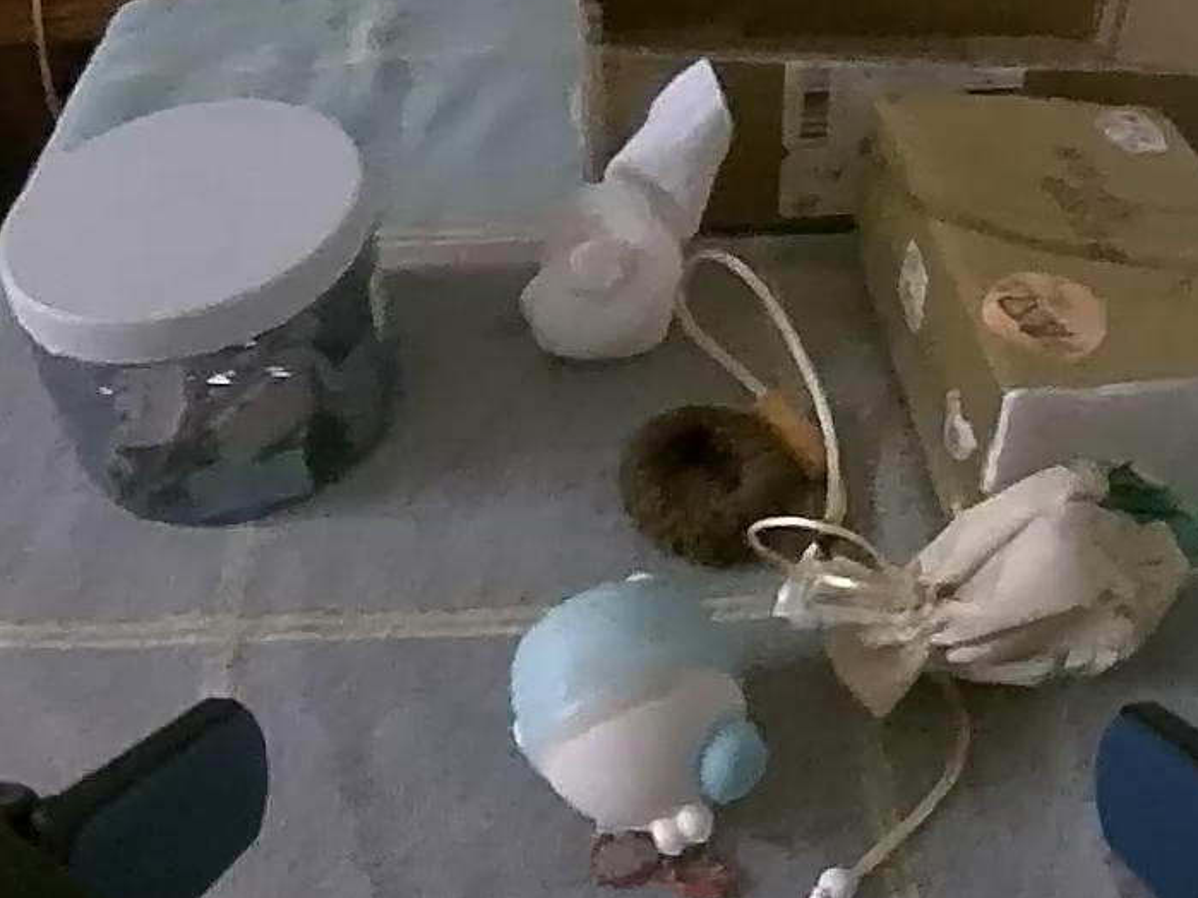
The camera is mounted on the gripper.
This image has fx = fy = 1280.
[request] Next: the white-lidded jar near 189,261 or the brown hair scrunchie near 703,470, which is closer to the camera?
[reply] the white-lidded jar
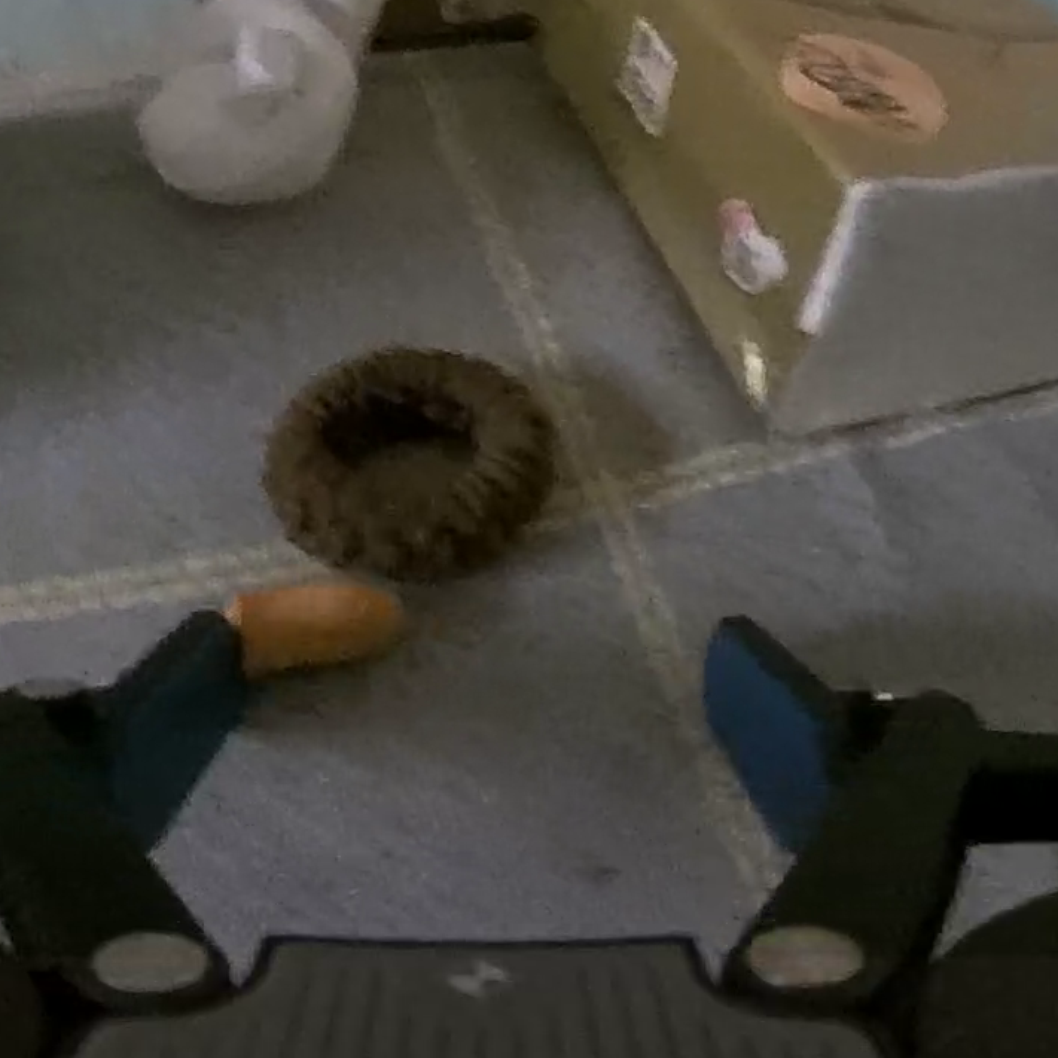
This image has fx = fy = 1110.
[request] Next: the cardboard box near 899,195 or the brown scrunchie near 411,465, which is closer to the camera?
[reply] the cardboard box
